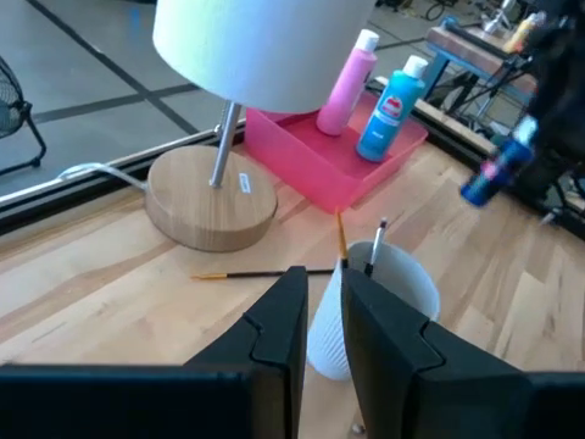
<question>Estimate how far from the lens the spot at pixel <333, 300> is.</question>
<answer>About 11.8 inches.</answer>
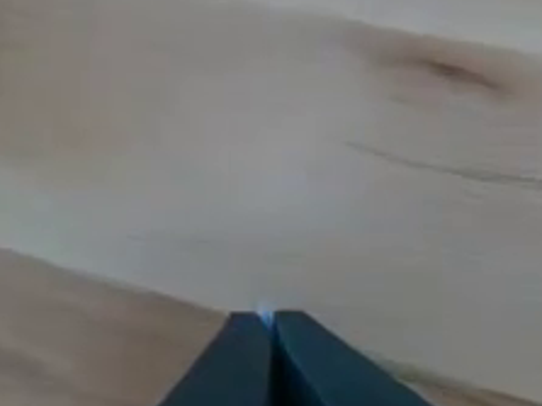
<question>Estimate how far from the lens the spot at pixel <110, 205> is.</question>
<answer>About 4.6 inches.</answer>
